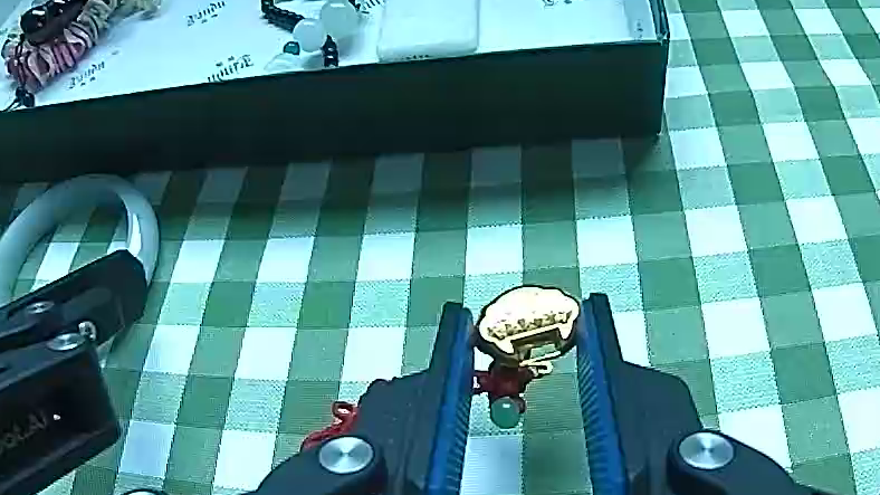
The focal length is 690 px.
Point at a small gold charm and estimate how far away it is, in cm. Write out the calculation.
Position in the image: (527, 327)
Edges: (514, 364), (538, 286)
Span in pixels = sqrt((538 - 514)^2 + (364 - 286)^2) = 82 px
Physical span: about 1.6 cm
Distance = focal length * physical span / span in pixels = 690 * 1.6 / 82 = 13.5 cm
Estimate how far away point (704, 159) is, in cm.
19.0
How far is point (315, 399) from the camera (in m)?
0.149
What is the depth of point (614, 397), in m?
0.091
